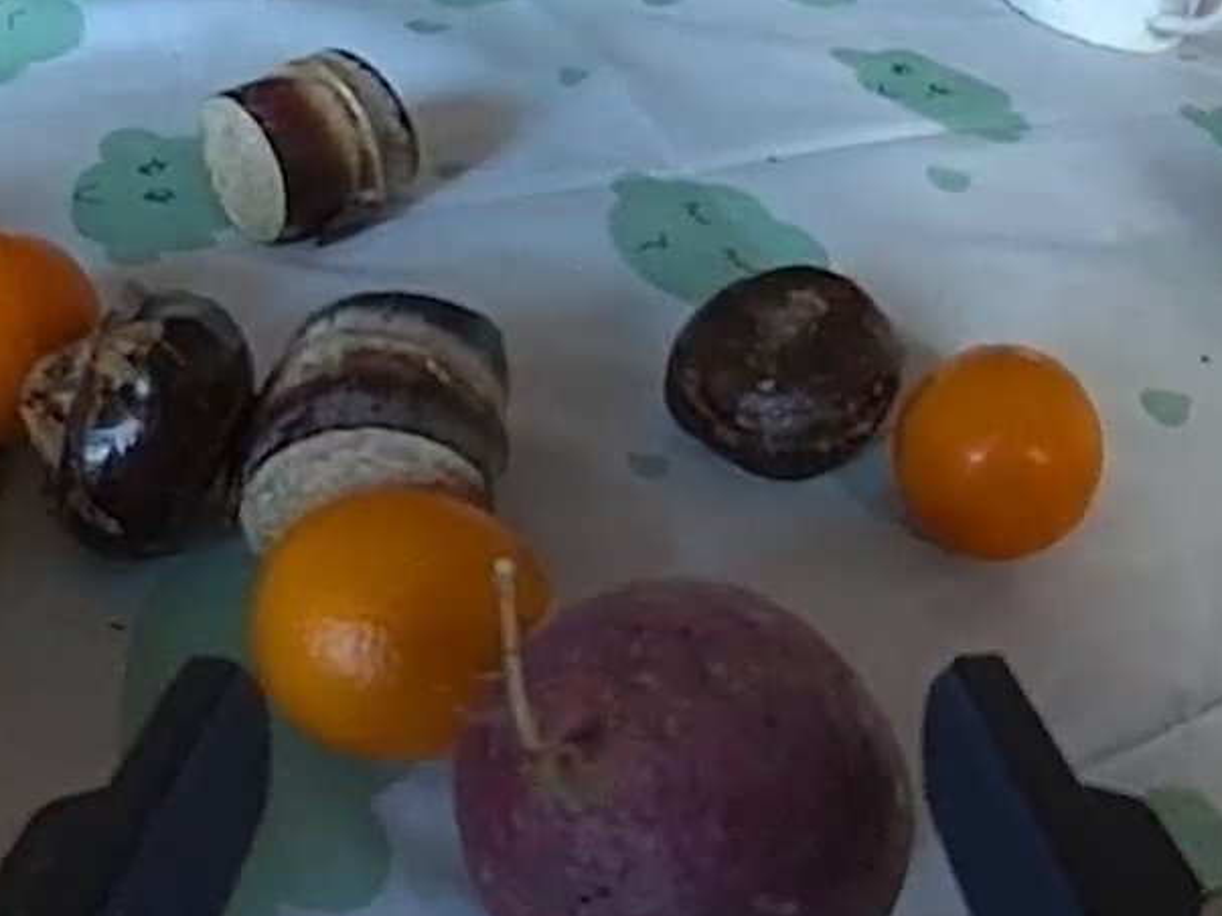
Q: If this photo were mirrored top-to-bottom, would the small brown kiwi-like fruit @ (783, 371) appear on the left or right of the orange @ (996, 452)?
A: left
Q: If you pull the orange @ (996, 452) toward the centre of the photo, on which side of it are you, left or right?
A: left
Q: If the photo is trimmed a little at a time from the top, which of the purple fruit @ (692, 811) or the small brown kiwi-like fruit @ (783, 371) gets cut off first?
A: the small brown kiwi-like fruit
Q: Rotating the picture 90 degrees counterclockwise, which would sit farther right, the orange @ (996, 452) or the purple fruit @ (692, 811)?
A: the purple fruit
